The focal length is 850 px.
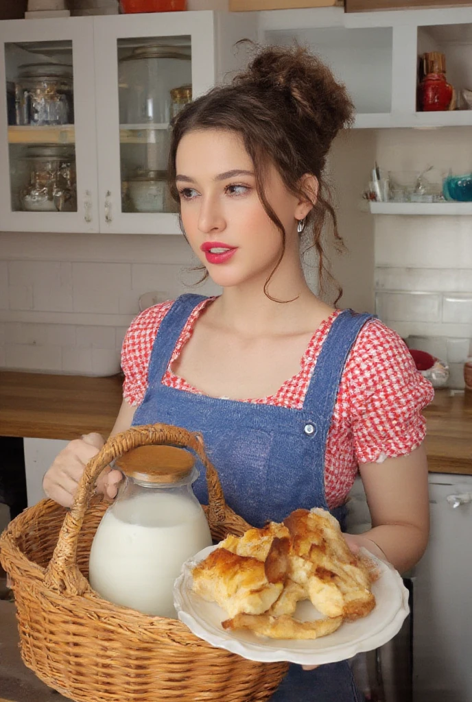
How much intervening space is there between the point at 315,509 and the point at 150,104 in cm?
204

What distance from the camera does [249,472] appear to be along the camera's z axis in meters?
1.35

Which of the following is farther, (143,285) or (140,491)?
(143,285)

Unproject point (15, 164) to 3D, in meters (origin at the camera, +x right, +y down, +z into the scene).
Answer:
(-0.76, -0.64, 2.91)

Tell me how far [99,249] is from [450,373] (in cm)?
137

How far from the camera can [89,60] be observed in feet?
8.93

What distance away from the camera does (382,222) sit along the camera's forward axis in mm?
3141

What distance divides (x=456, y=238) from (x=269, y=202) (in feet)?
6.15

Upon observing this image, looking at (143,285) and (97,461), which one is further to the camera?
(143,285)

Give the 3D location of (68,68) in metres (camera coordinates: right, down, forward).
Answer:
(-0.55, -0.93, 2.78)

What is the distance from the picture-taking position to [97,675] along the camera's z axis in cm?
89

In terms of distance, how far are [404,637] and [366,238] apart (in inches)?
55.0

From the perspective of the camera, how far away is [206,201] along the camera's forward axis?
131 centimetres

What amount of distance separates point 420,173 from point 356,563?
7.75ft

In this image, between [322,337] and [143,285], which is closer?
[322,337]

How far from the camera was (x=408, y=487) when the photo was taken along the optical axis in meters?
1.32

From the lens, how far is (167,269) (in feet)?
10.2

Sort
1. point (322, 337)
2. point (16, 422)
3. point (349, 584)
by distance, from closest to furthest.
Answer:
1. point (349, 584)
2. point (322, 337)
3. point (16, 422)

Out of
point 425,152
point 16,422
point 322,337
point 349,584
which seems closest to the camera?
point 349,584

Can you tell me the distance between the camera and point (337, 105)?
58.8 inches

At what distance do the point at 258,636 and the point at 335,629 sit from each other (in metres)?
0.08

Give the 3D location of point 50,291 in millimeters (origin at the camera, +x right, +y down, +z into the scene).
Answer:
(-715, -231, 3256)

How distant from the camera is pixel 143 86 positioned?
2734 mm
